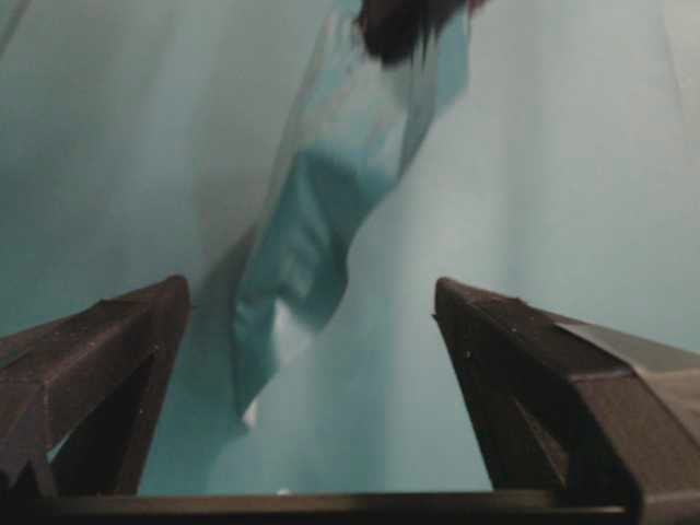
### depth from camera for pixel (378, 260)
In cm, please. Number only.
23.8

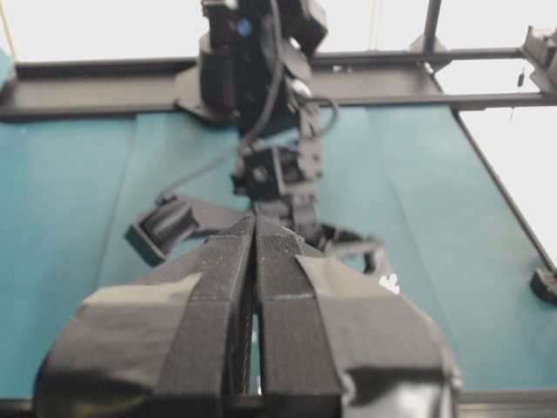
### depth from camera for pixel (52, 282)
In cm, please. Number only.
48.4

